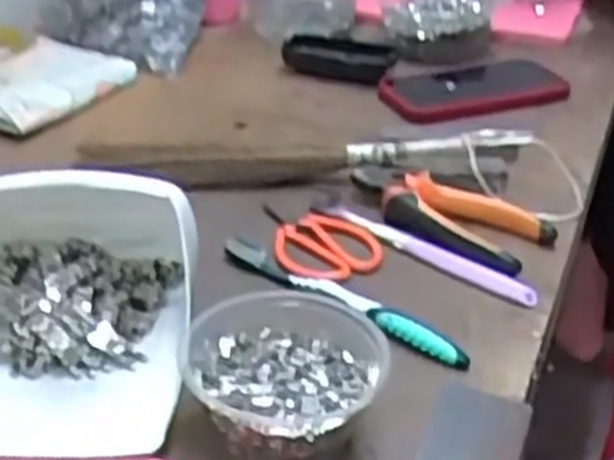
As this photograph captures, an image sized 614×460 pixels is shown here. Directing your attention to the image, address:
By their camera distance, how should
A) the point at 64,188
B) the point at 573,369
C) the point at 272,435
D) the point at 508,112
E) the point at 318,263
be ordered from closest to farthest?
the point at 272,435, the point at 64,188, the point at 318,263, the point at 508,112, the point at 573,369

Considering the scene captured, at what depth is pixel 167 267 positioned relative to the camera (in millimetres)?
609

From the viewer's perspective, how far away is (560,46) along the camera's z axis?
1.044m

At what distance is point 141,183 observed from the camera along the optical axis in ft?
1.873

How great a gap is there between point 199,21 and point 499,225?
43.7 centimetres

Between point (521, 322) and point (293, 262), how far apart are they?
0.494ft

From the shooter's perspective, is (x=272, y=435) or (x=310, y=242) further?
(x=310, y=242)

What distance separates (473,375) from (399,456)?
78mm

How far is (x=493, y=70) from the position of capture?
3.274 feet

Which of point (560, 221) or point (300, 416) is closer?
point (300, 416)

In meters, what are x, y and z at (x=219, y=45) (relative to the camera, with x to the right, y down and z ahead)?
(-0.090, -0.188, 0.991)

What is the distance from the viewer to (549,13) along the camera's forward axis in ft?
3.670

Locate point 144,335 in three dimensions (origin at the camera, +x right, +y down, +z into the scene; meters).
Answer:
(-0.097, 0.063, 0.575)

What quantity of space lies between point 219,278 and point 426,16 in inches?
17.65

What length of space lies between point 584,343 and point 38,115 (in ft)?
2.918

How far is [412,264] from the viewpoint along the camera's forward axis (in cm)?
67.0

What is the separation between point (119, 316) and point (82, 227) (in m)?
0.068

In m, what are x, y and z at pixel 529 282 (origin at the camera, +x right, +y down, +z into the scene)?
(0.144, 0.034, 0.648)

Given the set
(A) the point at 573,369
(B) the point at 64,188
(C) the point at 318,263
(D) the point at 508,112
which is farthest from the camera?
(A) the point at 573,369

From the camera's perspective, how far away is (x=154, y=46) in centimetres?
94.7

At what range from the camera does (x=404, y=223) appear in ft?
2.280

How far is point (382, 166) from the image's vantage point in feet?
2.487

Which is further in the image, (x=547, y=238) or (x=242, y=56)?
(x=242, y=56)
